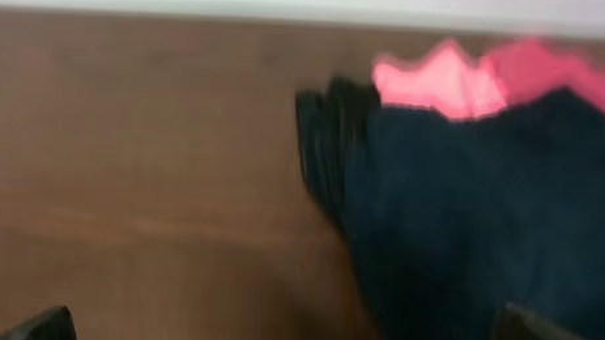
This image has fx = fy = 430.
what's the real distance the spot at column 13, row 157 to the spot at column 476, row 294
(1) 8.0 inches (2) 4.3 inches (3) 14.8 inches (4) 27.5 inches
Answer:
(3)
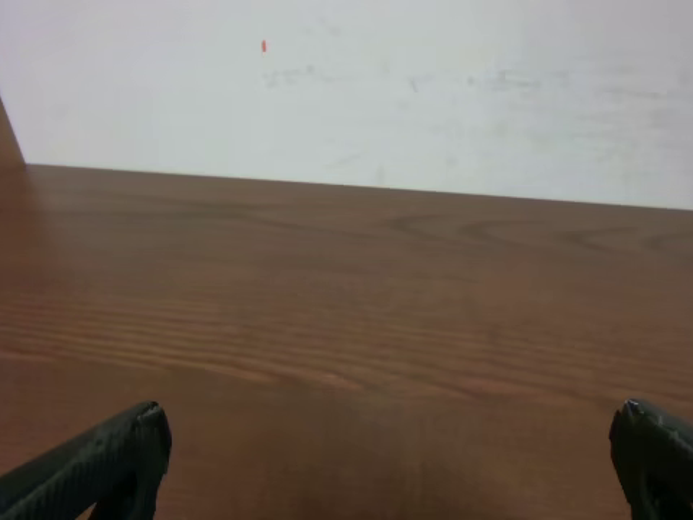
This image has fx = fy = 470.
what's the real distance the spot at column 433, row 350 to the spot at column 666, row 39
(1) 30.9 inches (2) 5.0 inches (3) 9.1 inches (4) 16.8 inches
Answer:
(4)
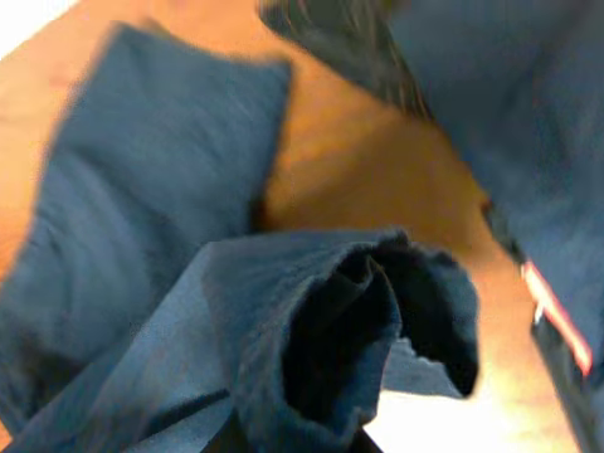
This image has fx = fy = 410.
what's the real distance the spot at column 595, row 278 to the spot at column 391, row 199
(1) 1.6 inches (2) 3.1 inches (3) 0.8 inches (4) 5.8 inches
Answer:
(4)
